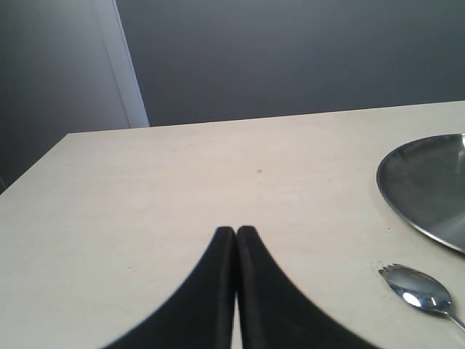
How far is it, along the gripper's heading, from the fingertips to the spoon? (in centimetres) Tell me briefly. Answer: Roughly 15.6 cm ahead of the tips.
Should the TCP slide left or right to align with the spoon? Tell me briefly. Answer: Right, that's it.
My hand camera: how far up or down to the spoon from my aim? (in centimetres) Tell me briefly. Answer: Estimate: 14.8 cm down.
